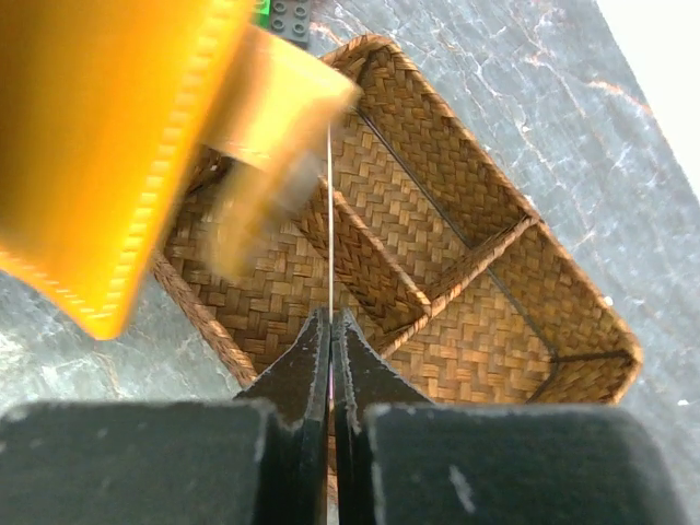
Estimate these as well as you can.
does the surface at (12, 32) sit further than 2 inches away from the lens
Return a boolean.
true
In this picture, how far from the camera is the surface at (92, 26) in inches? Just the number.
2.5
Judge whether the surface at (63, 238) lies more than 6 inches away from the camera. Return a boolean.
false
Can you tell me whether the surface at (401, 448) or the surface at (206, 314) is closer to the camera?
surface at (401, 448)
